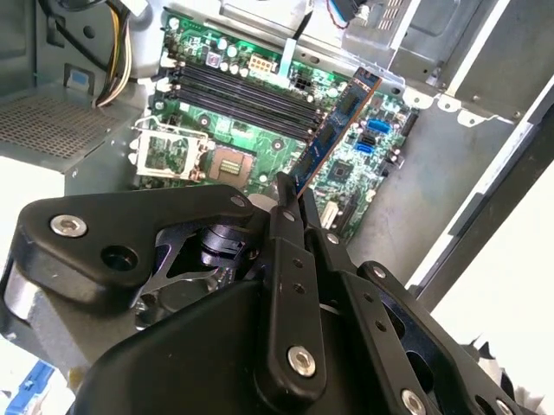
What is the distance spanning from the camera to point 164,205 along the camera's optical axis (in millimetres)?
92

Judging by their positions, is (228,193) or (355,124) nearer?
(228,193)

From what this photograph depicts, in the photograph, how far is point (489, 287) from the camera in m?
0.473

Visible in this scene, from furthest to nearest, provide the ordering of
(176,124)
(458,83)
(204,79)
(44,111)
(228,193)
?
(176,124) → (204,79) → (44,111) → (458,83) → (228,193)

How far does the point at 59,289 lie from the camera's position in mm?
65

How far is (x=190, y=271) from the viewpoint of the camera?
0.339ft

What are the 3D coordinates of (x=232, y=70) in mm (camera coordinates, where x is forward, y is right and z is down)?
(297, -38, -119)

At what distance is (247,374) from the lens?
0.206 ft

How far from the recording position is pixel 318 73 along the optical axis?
0.312 metres

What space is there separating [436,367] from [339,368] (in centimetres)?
3.3

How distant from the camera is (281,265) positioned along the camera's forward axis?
3.48 inches

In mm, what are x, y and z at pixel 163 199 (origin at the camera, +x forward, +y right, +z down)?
(94, -31, -2)

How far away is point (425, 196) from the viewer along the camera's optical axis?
29.3 centimetres

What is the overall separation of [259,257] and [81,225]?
49mm

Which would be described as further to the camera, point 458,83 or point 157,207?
point 458,83

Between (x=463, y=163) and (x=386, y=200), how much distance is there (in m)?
0.104

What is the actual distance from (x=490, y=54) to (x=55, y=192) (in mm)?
325

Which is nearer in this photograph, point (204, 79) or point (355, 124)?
point (204, 79)

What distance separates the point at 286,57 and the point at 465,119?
0.156m

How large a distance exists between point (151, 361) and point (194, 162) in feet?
1.000

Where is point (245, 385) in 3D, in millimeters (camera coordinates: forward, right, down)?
(61, -5, 32)

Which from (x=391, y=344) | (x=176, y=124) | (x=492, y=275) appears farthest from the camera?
(x=492, y=275)

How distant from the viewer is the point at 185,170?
1.145 ft
